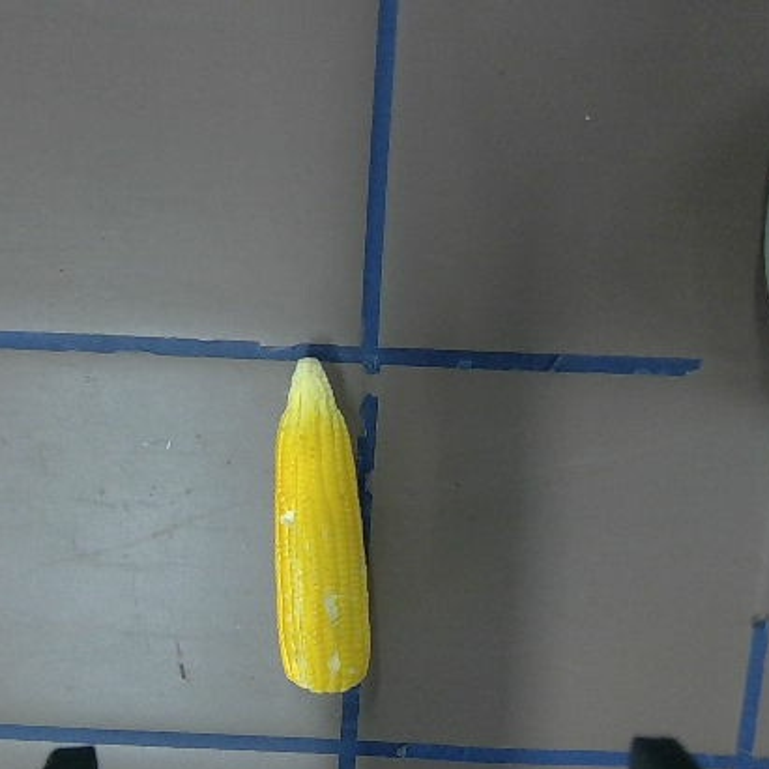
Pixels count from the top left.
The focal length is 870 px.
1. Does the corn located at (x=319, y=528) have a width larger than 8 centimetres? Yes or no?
No
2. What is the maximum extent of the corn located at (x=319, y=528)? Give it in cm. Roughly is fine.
18 centimetres
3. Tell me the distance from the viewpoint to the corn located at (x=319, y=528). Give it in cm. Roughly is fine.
46 centimetres
